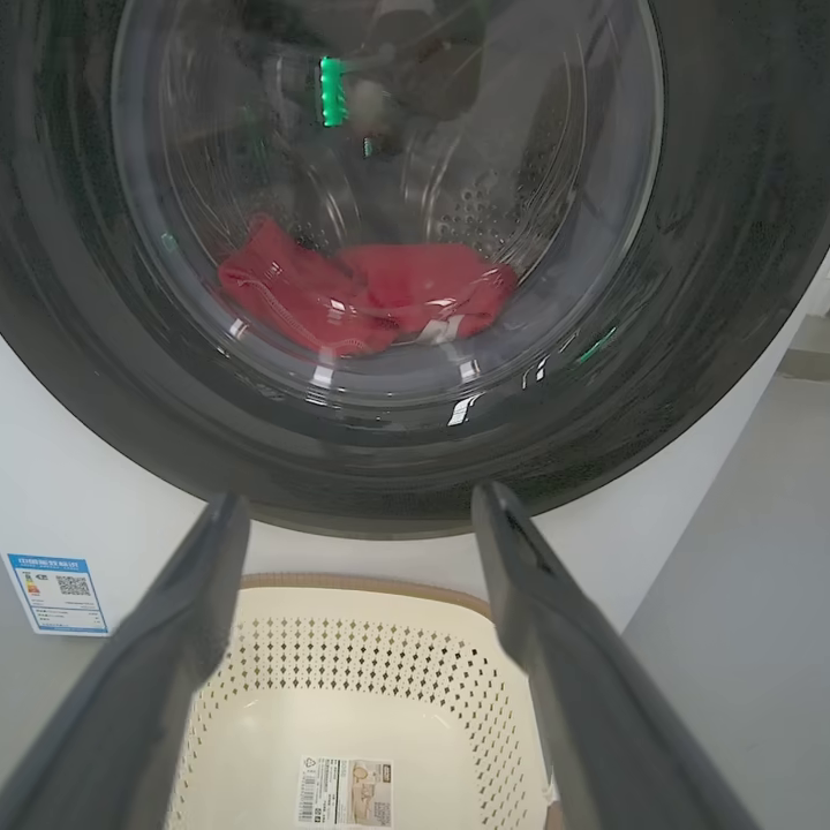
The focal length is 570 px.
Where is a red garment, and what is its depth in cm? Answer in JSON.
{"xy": [364, 297], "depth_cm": 43.7}
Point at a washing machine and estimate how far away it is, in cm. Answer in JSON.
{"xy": [345, 257], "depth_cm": 44.0}
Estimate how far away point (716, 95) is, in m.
0.267
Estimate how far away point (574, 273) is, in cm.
36.4
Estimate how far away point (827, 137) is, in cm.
26.6
